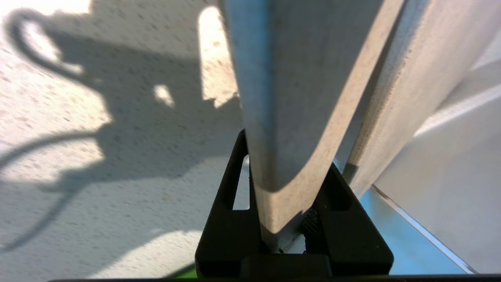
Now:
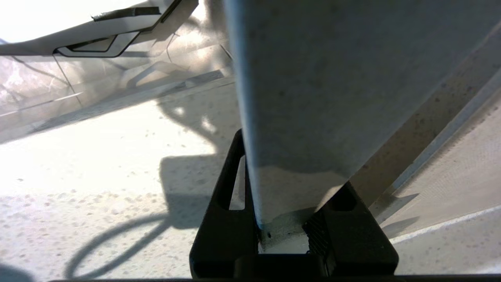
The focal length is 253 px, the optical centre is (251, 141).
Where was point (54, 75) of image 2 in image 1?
out of view
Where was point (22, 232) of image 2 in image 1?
[40, 86]
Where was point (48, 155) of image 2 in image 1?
out of view
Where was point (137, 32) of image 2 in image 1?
out of view
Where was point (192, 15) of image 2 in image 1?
out of view
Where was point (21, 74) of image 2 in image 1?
out of view
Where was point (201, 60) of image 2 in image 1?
out of view
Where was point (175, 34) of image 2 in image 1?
out of view
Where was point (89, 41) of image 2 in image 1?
out of view
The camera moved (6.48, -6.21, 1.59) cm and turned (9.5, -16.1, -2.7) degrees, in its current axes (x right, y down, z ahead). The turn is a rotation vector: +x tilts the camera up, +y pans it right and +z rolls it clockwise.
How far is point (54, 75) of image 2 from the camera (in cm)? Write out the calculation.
Same point in image 1: out of view, so can't triangulate
Depth ≈ 72.7 cm
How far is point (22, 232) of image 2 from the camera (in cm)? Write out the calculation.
Same point in image 1: (40, 86)
Lens distortion: small
With the camera's turn undone = (40, 86) rotated by (-9.5, 16.1, 2.7) degrees = (144, 128)
Disparity in x = 144 - 22 = 122 px
Pixels from centre = 144 - 251 = -107 px
Depth = (focal length · move right - pixels from centre · move ahead) / disparity = (253 · 6.48 - (-107) · 1.59) / 122 = (1639.44 - (-170.13)) / 122 = 1809.57 / 122 = 14.8 cm
